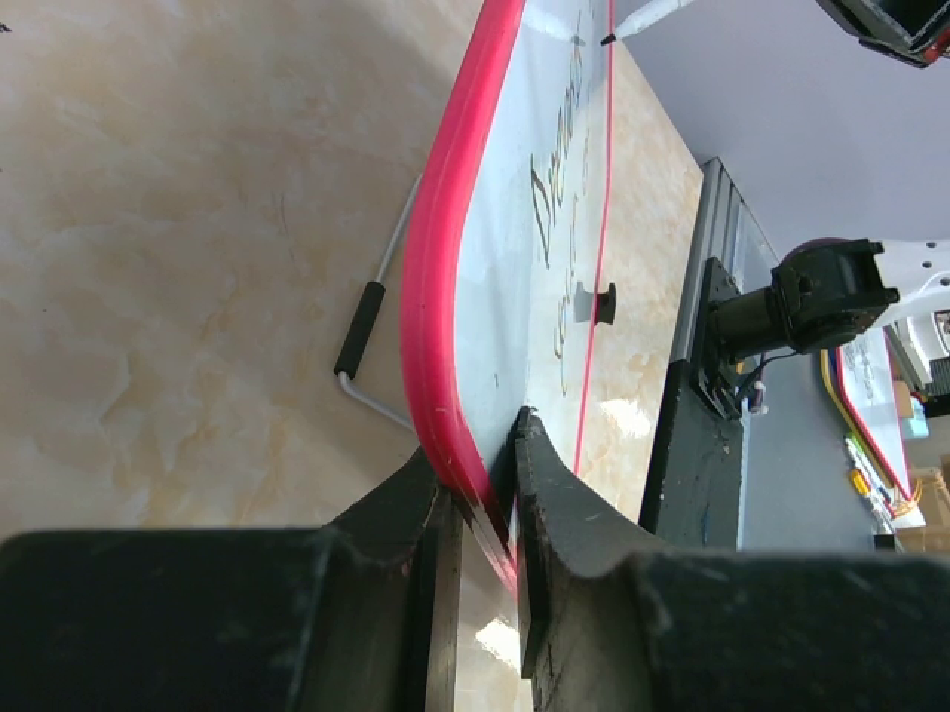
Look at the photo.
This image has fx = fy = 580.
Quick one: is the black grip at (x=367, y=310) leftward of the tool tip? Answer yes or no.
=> Yes.
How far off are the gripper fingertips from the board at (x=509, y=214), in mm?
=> 58 mm in a straight line.
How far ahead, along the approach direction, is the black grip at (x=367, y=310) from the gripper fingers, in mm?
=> Still 116 mm.
